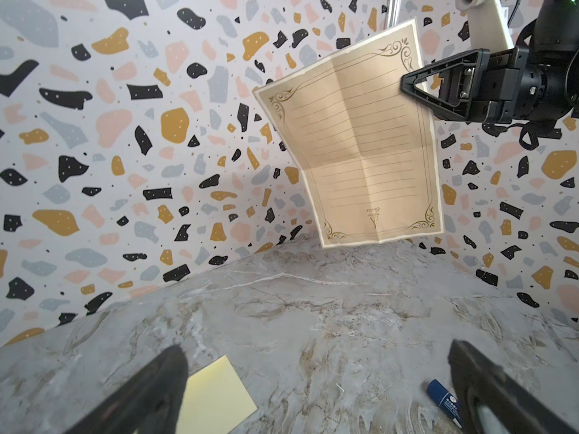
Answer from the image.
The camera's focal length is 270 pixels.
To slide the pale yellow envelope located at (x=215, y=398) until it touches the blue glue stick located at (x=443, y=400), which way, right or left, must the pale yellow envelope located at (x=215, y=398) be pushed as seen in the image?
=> Right
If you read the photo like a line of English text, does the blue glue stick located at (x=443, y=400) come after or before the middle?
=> After
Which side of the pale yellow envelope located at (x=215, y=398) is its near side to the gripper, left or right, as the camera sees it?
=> Right
